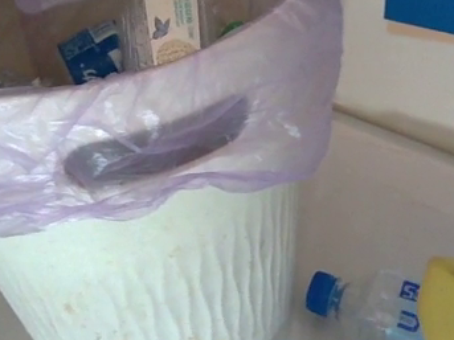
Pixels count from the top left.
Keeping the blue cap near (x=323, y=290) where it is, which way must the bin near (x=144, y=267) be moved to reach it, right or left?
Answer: right
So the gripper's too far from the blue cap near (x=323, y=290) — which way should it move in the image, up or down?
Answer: down
